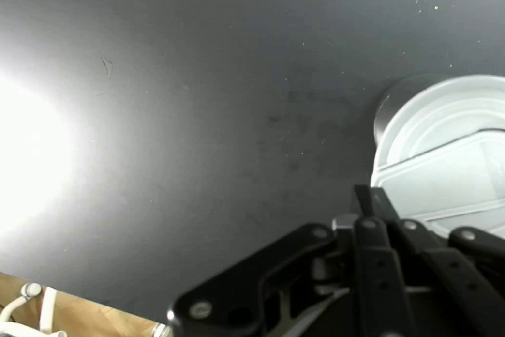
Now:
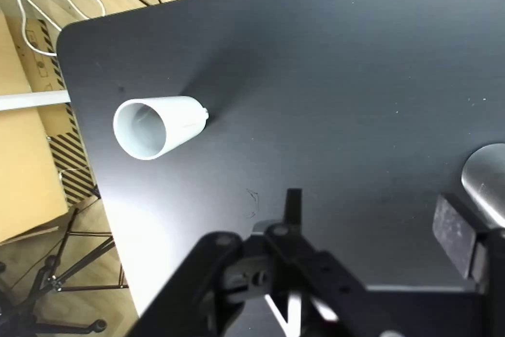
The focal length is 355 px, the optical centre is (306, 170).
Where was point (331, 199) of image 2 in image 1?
[205, 98]
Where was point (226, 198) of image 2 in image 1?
[69, 59]
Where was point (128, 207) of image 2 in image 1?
out of view
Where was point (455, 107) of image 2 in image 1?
[395, 9]
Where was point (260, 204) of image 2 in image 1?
[112, 80]
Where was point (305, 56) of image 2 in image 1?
out of view
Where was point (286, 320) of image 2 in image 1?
moved
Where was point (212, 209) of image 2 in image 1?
[48, 70]
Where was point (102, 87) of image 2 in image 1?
out of view
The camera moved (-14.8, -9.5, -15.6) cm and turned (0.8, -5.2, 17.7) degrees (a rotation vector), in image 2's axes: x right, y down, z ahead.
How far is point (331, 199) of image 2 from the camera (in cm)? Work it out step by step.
Match in image 1: (205, 98)
Lens distortion: small
Corrected for the turn = (205, 98) rotated by (-0.8, 5.2, -17.7) degrees = (223, 133)
Shift in x = 223 - 331 = -108 px
Pixels from centre = 223 - 306 = -83 px
Depth = (focal length * move right - pixels from centre * move ahead) / shift = (355 * (-14.8) - (-83) * (-15.6)) / (-108) = (-5254 - 1294.8) / (-108) = -6548.8 / (-108) = 60.6 cm
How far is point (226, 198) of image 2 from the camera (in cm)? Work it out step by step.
Match in image 1: (69, 59)
Lens distortion: small
Corrected for the turn = (69, 59) rotated by (-0.8, 5.2, -17.7) degrees = (93, 138)
Shift in x = 93 - 226 = -133 px
Pixels from centre = 93 - 306 = -213 px
Depth = (focal length * move right - pixels from centre * move ahead) / shift = (355 * (-14.8) - (-213) * (-15.6)) / (-133) = (-5254 - 3322.8) / (-133) = -8576.8 / (-133) = 64.5 cm
